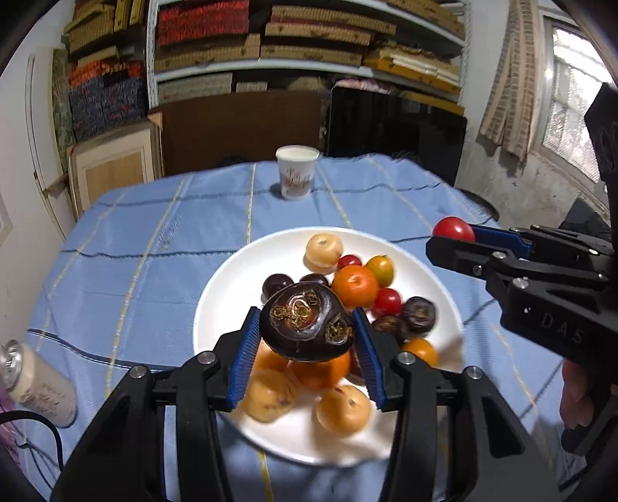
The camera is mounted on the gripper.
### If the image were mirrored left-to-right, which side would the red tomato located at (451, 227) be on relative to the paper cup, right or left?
left

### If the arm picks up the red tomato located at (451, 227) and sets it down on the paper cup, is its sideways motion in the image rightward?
no

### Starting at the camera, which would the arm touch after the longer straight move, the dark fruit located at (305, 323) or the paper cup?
the paper cup

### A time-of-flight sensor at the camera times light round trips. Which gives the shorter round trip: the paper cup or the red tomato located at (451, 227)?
the red tomato

